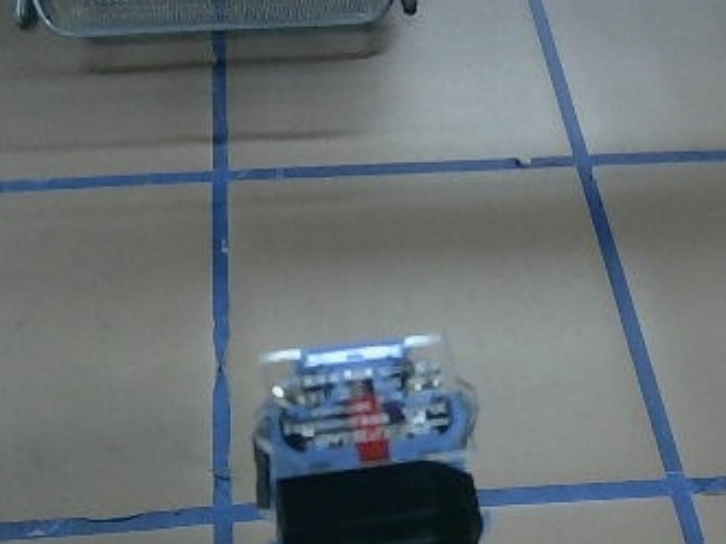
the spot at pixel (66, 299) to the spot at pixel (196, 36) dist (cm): 24.7
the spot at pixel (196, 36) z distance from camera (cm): 74.9
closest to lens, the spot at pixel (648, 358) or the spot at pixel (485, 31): spot at pixel (648, 358)
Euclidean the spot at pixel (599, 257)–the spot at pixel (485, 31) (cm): 22.2
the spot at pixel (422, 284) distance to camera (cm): 61.5
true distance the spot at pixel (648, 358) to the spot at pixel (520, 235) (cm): 11.2
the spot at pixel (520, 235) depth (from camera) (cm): 64.2
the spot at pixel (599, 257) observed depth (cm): 63.3
